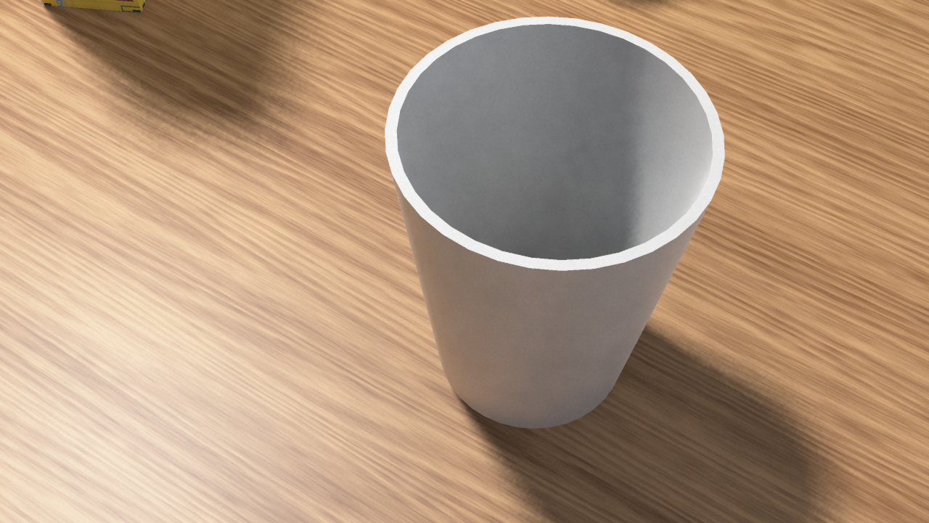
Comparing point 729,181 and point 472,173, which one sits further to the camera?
point 729,181

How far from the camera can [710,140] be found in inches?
11.16

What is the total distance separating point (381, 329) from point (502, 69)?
10.2 cm

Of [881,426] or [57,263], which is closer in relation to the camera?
[881,426]

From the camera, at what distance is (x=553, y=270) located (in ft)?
0.85

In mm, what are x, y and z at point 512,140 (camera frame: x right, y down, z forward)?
(14, -36, 336)

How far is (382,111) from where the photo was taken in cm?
42.8

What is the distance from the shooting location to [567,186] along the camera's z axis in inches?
13.73

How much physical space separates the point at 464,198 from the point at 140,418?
4.82 inches

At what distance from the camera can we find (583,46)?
310 millimetres

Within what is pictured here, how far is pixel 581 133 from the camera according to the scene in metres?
0.33

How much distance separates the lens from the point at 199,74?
0.44 meters

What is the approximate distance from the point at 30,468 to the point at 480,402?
138 mm

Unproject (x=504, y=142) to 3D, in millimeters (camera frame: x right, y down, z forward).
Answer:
(12, -36, 336)

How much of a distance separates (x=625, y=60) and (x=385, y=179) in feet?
0.42

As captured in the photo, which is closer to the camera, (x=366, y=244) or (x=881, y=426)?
(x=881, y=426)

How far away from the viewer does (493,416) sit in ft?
1.14
